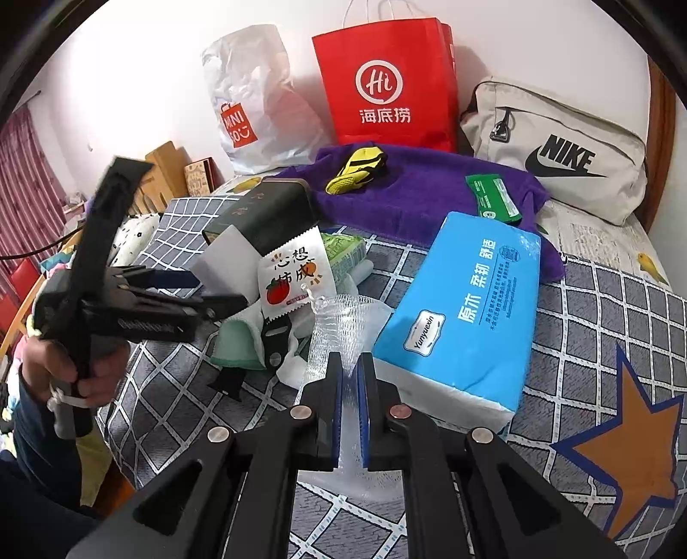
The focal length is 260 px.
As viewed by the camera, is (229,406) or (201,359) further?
(201,359)

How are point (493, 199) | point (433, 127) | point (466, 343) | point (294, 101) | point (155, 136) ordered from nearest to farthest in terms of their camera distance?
point (466, 343) → point (493, 199) → point (433, 127) → point (294, 101) → point (155, 136)

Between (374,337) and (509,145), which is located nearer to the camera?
(374,337)

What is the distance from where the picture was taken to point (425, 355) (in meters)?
0.130

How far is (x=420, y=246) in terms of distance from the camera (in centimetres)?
27.0

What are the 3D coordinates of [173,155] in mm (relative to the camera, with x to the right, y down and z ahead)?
(-665, -519, 738)

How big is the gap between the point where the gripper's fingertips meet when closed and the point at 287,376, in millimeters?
64

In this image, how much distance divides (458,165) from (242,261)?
347 millimetres

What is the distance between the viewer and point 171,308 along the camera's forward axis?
0.129 m

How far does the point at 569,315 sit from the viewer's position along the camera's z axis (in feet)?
0.577

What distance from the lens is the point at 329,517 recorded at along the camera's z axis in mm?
121

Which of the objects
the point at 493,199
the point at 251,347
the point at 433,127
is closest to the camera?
the point at 251,347

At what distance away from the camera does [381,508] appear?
121mm

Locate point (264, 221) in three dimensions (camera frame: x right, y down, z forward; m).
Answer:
(-0.089, -0.075, 0.262)

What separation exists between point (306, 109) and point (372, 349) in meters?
0.496

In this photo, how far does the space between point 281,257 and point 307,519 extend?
198 mm

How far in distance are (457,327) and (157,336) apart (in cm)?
17.0

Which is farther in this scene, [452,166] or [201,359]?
[452,166]

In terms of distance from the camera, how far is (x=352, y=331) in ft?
0.479

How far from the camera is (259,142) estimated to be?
1.437 feet

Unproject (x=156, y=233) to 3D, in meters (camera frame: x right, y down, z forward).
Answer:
(-0.437, -0.135, 0.474)

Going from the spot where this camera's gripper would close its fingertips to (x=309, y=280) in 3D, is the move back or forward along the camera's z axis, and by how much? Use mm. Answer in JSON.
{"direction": "forward", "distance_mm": 65}

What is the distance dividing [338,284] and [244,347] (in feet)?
0.299

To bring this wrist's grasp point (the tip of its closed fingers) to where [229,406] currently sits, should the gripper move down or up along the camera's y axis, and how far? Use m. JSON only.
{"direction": "down", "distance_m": 0.055}

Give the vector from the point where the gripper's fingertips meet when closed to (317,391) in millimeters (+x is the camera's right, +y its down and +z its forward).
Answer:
(-12, -1, -39)

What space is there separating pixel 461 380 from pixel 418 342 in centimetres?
3.1

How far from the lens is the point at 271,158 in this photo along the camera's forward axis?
0.470m
